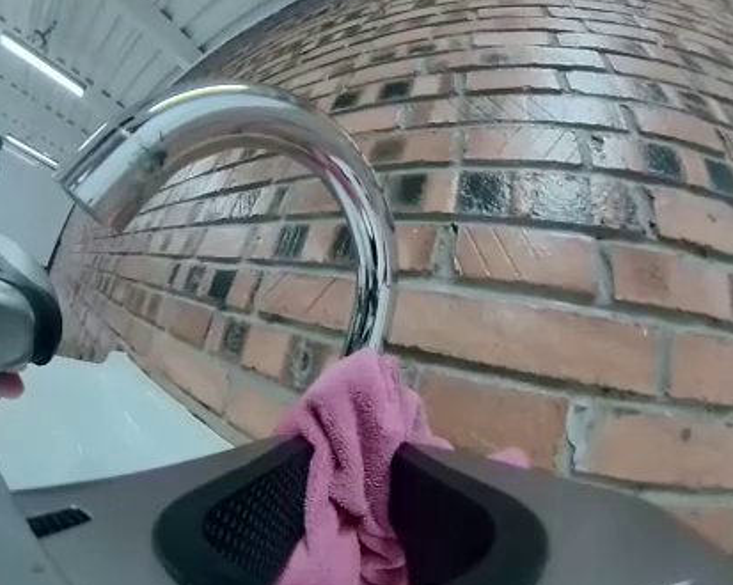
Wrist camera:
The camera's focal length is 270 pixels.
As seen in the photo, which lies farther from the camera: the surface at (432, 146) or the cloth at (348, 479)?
I think the surface at (432, 146).
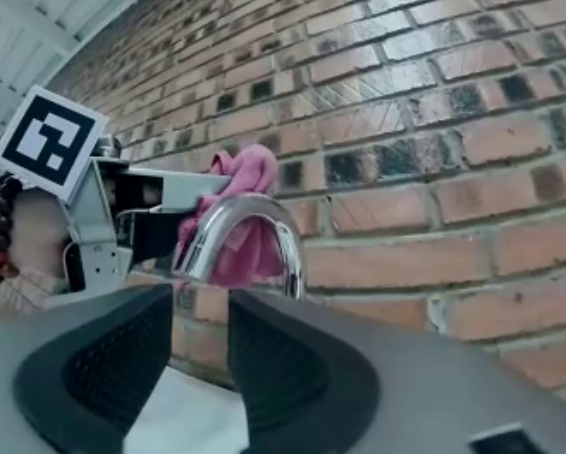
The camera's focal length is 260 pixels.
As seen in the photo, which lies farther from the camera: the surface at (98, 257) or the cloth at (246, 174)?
I think the cloth at (246, 174).
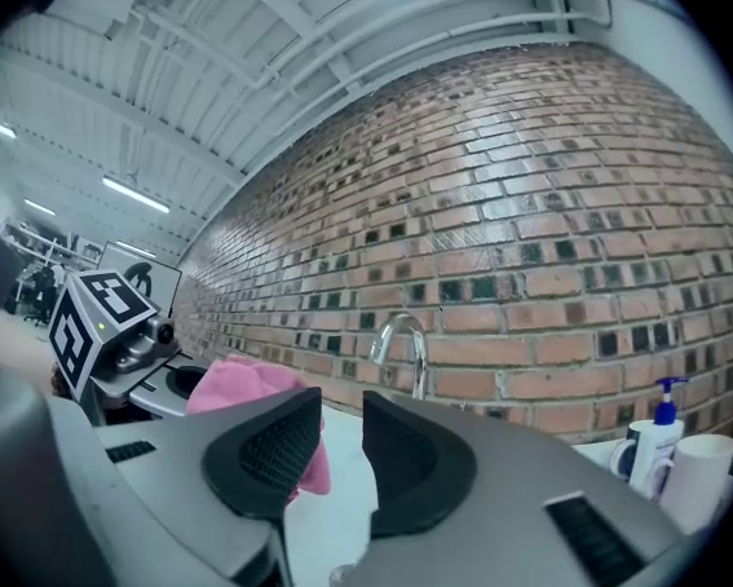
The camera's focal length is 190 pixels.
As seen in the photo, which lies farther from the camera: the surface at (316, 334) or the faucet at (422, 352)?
I think the surface at (316, 334).
